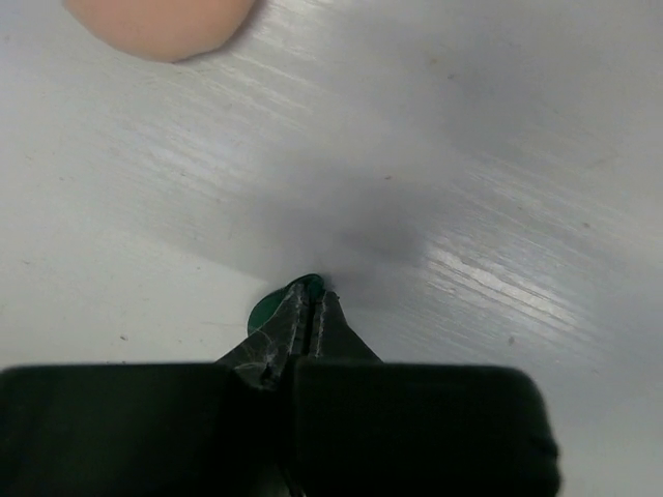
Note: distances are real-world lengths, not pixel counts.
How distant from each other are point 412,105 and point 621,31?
56mm

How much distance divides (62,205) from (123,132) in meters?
0.04

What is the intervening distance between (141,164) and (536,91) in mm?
126

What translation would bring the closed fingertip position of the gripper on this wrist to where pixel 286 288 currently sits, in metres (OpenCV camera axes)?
(-0.011, -0.003, 0.004)

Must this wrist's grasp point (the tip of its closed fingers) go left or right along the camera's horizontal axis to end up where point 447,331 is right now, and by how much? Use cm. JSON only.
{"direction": "right", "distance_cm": 5.1}

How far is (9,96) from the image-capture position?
132mm

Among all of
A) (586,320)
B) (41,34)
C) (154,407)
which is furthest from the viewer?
(586,320)

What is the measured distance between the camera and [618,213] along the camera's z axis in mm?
129

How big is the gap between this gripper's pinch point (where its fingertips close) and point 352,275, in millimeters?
16

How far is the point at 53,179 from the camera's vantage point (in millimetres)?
145

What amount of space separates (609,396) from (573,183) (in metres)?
0.10

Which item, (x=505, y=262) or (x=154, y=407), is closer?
(x=154, y=407)

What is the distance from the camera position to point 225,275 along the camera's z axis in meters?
0.16

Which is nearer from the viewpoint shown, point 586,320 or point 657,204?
point 657,204

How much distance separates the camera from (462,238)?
139 mm

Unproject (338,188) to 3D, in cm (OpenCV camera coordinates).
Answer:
(0.2, -2.1, 13.5)

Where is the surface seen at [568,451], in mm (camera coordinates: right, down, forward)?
(107, 91, 183)

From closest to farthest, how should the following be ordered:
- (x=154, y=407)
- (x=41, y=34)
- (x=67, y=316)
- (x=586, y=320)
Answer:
(x=154, y=407)
(x=41, y=34)
(x=586, y=320)
(x=67, y=316)

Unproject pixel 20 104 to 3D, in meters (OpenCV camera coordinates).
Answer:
(-0.103, -0.049, 0.133)

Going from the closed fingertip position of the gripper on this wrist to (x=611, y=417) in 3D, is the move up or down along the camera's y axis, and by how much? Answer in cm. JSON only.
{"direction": "down", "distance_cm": 5.3}

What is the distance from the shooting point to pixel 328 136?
127mm

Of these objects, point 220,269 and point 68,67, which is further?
point 220,269

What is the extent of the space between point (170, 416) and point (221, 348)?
0.494ft

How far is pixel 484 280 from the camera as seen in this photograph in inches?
5.72

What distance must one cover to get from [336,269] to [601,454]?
149 mm

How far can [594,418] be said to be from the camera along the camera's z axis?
0.561 feet

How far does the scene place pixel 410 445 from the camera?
3.0 centimetres
